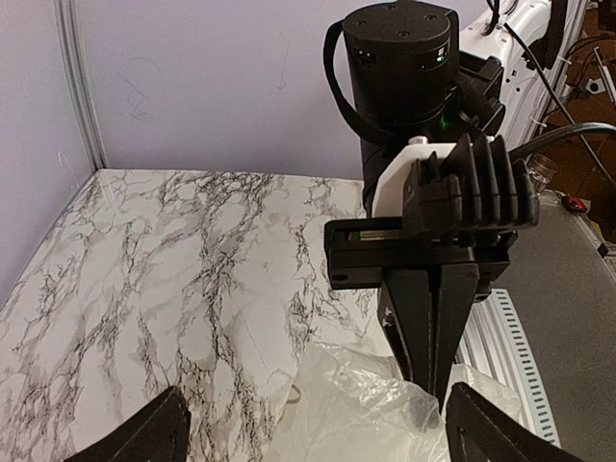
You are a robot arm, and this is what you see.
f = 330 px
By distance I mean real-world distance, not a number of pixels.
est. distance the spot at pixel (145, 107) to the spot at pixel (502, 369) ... 81 cm.
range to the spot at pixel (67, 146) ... 54 cm.
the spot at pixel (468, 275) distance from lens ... 14 cm.
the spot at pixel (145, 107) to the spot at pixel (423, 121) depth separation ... 43 cm.
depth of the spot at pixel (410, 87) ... 15 cm.
